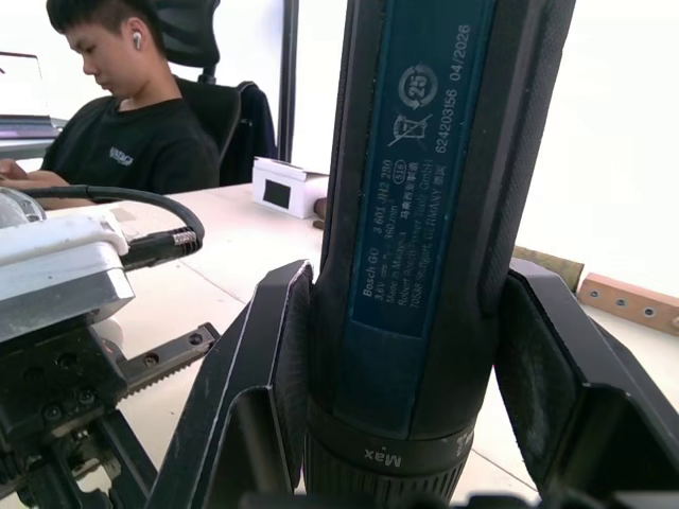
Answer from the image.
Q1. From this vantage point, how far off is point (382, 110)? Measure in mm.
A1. 65

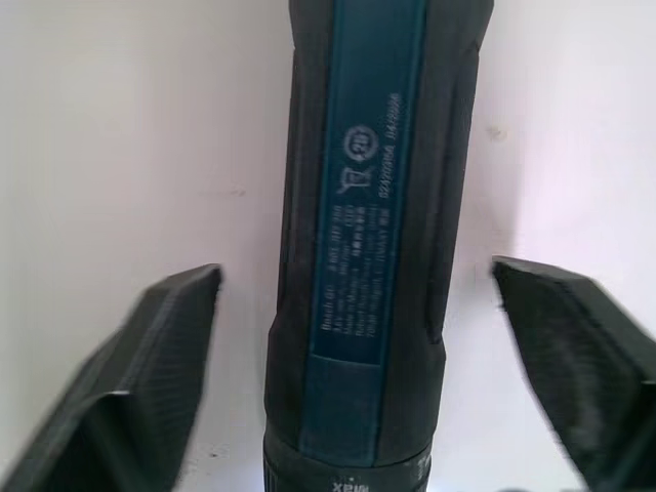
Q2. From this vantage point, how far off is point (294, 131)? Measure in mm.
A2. 77

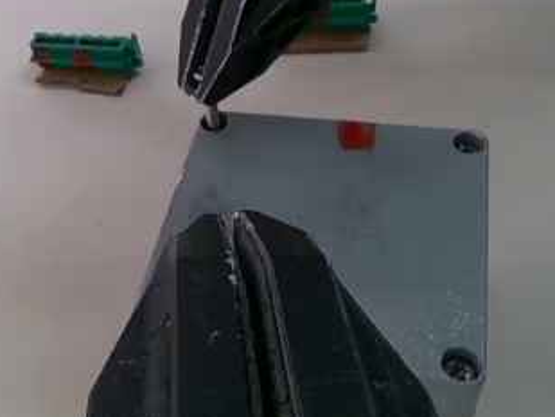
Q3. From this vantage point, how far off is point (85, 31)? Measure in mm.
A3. 307

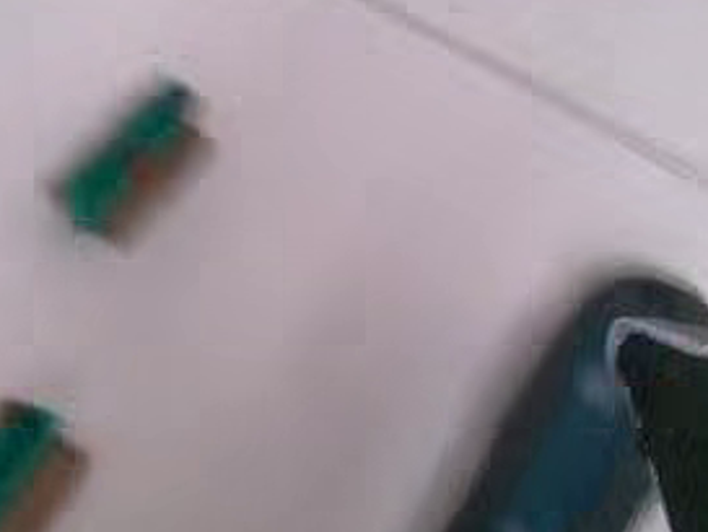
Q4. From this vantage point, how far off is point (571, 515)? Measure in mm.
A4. 213

